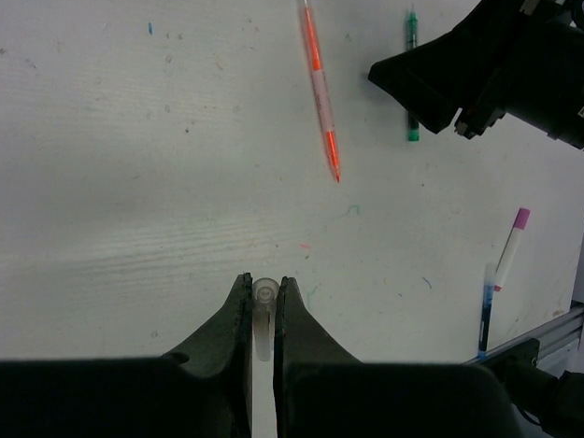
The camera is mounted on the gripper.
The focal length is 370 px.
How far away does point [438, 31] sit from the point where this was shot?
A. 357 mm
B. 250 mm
A. 357 mm
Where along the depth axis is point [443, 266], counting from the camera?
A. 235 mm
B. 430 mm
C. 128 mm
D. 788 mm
B. 430 mm
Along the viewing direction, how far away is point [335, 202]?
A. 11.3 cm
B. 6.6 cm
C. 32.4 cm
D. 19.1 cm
C. 32.4 cm
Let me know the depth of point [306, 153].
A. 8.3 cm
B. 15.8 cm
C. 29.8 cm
C. 29.8 cm
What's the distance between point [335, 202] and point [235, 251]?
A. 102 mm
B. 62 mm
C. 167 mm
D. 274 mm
A. 102 mm
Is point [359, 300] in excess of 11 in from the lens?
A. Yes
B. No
A. Yes
